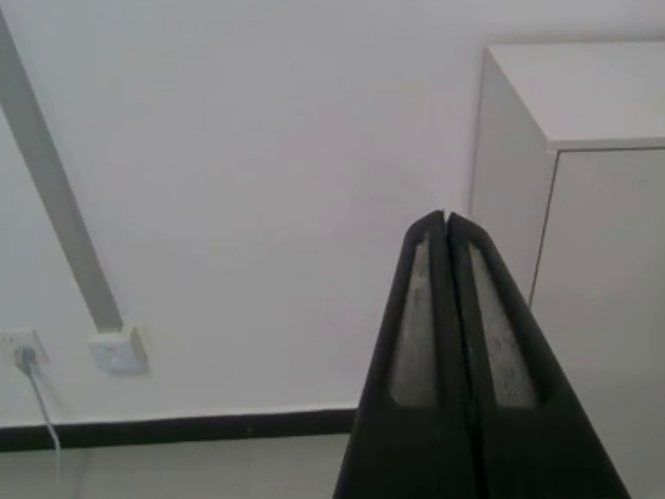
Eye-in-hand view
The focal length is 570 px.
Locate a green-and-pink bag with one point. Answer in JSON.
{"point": null}

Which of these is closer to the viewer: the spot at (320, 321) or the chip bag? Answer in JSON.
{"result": null}

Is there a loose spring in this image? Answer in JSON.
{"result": false}

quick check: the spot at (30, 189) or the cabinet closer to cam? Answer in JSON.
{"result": "cabinet"}

